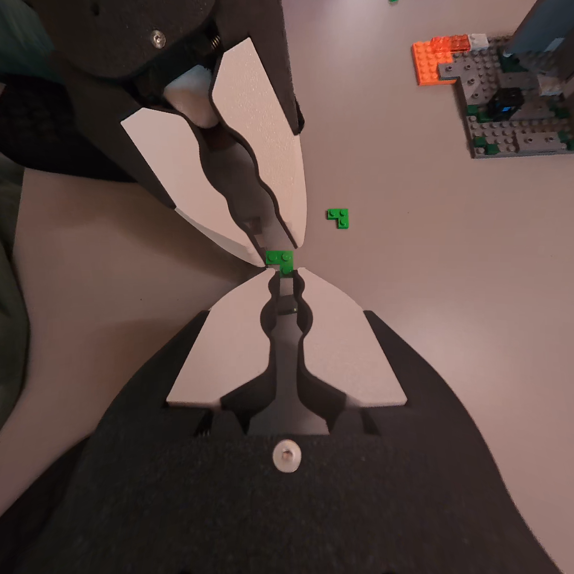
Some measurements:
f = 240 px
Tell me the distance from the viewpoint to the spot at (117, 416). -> about 6.0cm
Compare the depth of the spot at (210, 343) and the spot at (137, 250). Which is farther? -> the spot at (137, 250)
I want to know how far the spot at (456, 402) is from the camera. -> about 6.3cm
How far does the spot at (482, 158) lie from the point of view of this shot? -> about 20.0cm
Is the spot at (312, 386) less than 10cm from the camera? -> yes
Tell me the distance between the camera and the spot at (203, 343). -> about 8.1cm
